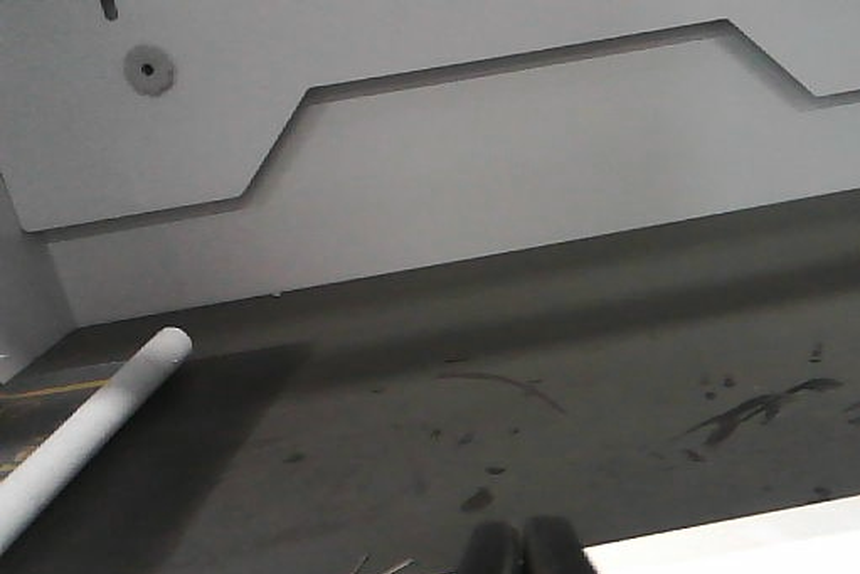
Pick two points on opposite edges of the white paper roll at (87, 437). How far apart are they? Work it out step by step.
Actual size ≈ 3.2 cm
Opposite edges: (67, 419), (99, 449)
Size in pixels = √((99 - 67)² + (449 - 419)²) = 44 px
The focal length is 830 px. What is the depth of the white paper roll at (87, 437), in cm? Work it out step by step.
Depth = focal length · actual size / size in pixels = 830 · 3.2 / 44 = 60.4 cm
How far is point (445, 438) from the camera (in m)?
0.59
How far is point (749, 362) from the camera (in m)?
0.63
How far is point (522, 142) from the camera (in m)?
1.04
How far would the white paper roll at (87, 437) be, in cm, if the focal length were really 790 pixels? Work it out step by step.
Depth = focal length · actual size / size in pixels = 790 · 3.2 / 44 = 57.5 cm
